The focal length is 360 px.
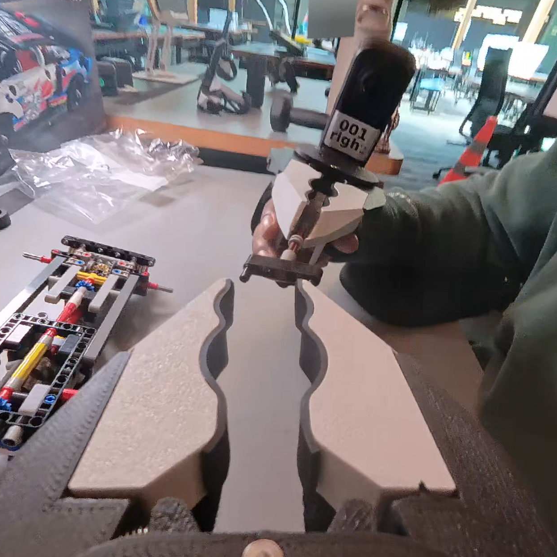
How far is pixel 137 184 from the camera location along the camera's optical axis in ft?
1.809

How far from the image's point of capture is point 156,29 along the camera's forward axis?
109.3cm

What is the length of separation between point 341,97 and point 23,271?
1.166ft

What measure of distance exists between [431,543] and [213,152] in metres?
0.769

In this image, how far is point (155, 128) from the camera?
28.06 inches

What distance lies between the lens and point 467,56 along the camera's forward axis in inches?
215.17

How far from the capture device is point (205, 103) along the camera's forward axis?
2.657ft

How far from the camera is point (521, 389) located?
27.2 centimetres

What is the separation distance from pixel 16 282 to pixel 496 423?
45.8cm

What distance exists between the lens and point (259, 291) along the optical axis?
1.324 ft

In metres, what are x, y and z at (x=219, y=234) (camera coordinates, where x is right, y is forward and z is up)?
(-0.083, 0.508, 0.059)

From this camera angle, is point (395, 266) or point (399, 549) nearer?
point (399, 549)

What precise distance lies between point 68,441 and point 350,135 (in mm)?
307

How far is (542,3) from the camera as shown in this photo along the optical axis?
5194 mm

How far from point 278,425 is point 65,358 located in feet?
0.515

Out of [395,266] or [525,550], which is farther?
[395,266]

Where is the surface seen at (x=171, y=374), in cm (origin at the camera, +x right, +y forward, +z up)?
(-2.6, 8.5, -2.4)

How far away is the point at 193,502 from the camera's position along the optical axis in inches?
2.70

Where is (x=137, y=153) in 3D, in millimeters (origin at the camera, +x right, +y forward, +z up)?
(-240, 625, 206)

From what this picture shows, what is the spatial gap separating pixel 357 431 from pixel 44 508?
5.8 centimetres
